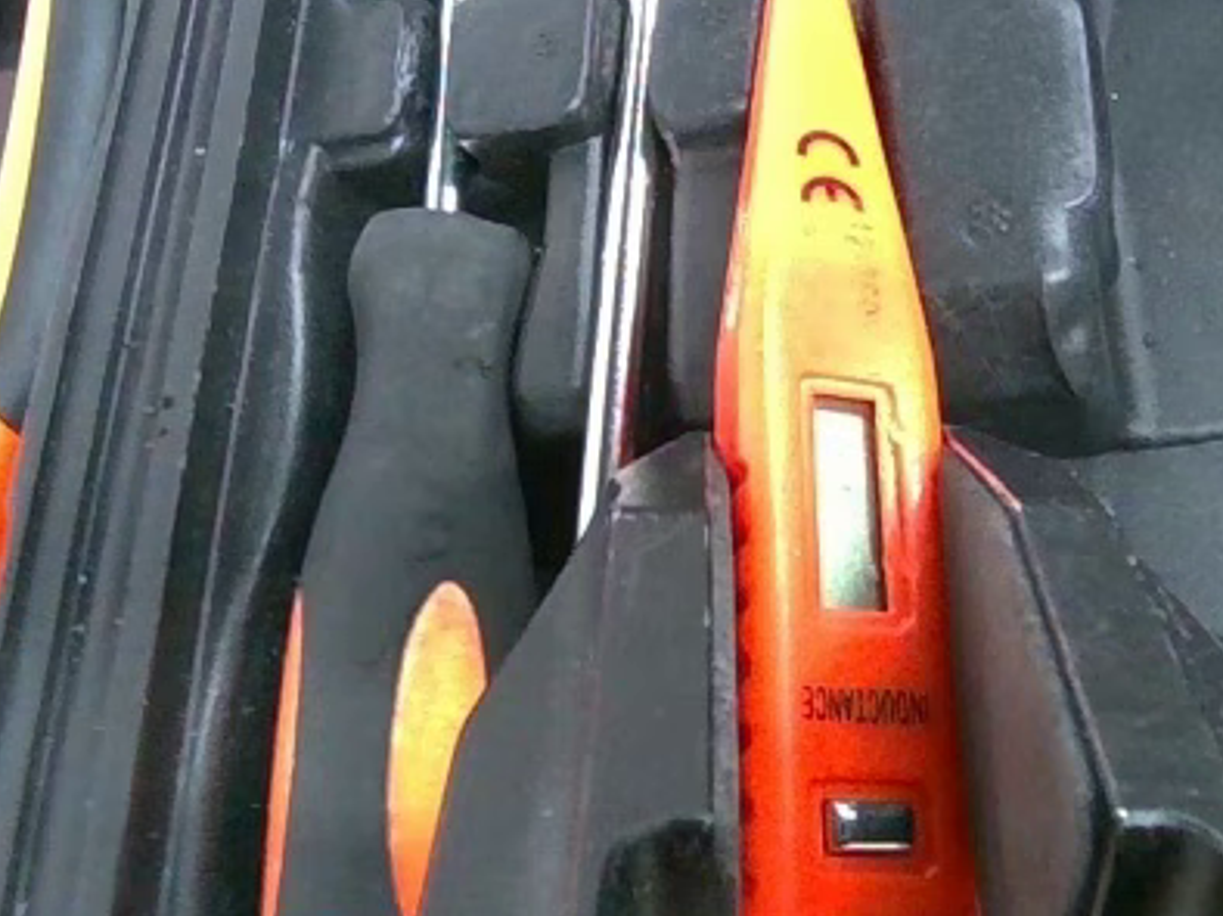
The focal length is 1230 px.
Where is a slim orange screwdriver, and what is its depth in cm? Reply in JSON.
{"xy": [848, 439], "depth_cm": 9.1}
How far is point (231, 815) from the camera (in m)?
0.11
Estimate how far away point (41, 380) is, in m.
0.12
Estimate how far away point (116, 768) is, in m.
0.11
